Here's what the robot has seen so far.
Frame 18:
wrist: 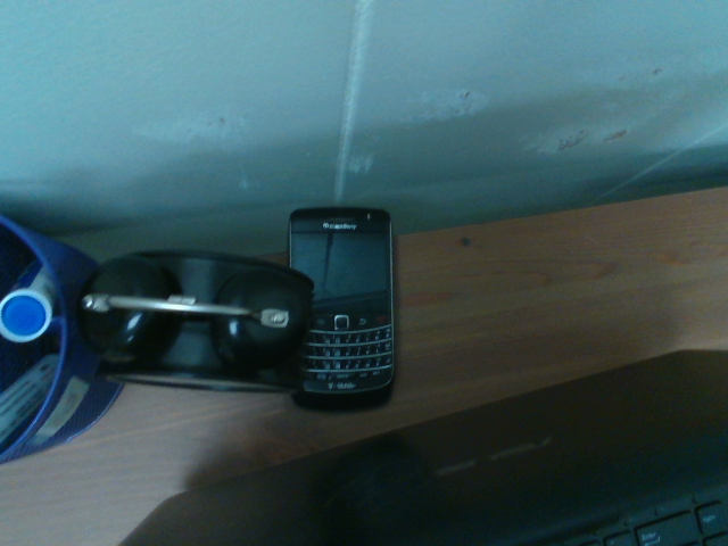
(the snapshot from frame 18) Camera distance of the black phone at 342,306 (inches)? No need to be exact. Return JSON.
{"value_in": 15}

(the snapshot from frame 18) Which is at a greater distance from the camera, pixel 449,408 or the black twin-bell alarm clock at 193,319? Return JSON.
{"value": "pixel 449,408"}

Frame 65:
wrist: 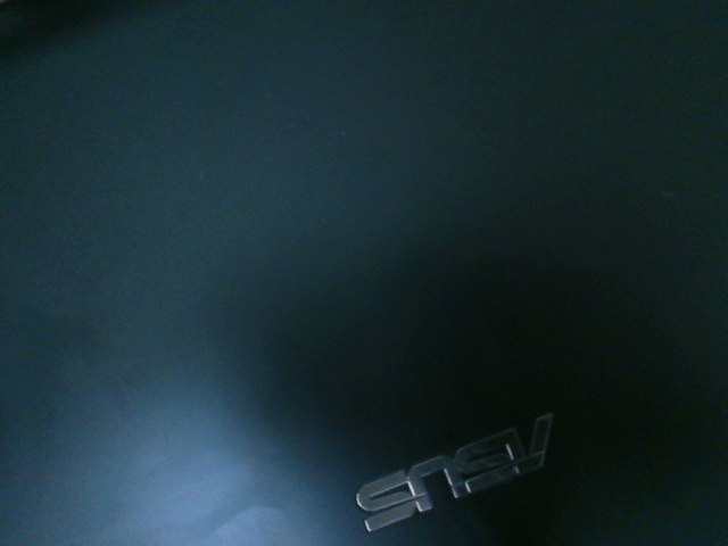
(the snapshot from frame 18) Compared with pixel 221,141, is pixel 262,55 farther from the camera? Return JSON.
{"value": false}

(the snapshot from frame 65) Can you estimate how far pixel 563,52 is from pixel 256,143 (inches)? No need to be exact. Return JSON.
{"value_in": 4}

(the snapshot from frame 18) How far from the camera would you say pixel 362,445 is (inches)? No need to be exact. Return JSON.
{"value_in": 15}

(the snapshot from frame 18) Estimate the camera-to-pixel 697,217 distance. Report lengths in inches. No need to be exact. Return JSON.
{"value_in": 17}

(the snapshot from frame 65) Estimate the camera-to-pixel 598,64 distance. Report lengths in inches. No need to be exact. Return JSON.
{"value_in": 8}

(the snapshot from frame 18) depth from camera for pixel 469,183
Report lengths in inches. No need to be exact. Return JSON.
{"value_in": 17}

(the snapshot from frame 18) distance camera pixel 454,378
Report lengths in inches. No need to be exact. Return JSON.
{"value_in": 16}

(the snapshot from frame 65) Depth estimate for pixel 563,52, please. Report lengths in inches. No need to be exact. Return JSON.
{"value_in": 8}

